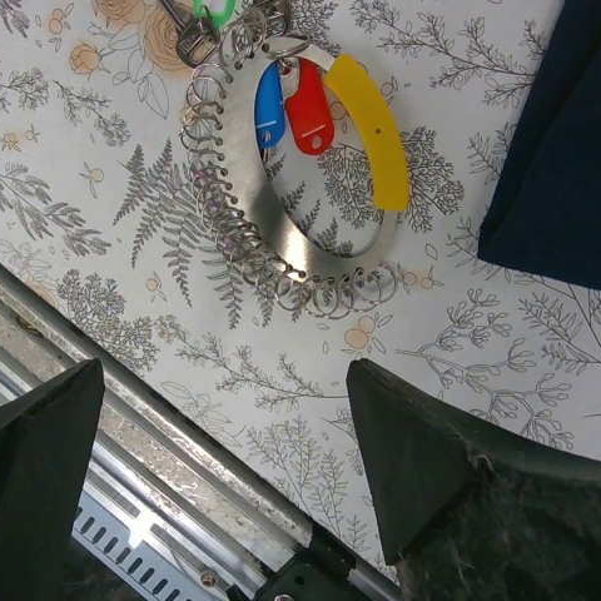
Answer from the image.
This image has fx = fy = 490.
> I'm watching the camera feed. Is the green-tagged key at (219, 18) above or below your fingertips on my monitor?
Above.
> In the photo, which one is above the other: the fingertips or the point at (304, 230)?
The point at (304, 230).
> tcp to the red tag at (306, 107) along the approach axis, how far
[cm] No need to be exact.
16 cm.
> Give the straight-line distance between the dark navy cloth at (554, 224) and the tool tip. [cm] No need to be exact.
17 cm.
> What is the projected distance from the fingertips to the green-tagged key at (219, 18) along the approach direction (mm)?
200 mm.
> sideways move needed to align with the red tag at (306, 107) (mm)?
40 mm to the right.
